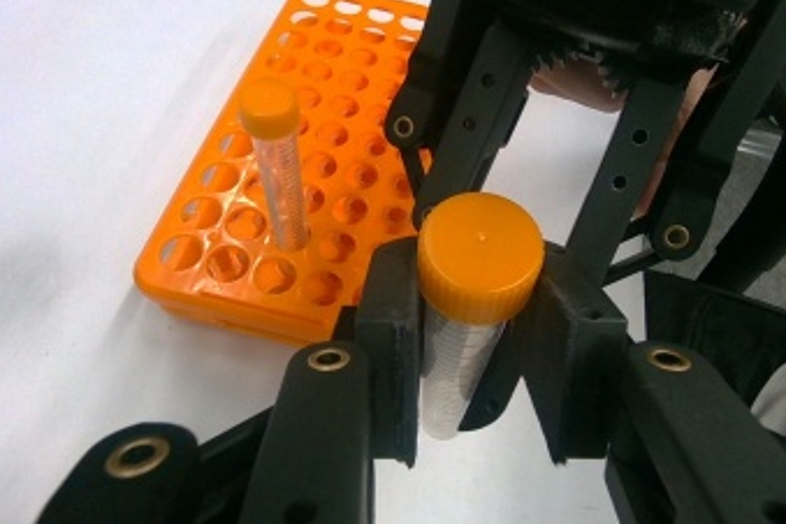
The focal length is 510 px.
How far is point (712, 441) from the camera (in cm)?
5.5
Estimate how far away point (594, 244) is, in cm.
11.3
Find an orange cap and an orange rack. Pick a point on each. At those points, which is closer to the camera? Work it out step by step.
Orange cap: at (481, 244), depth ≈ 8.6 cm
Orange rack: at (214, 272), depth ≈ 23.0 cm
Compare the depths: 8.6 < 23.0
Answer: orange cap
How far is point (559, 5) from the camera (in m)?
0.104
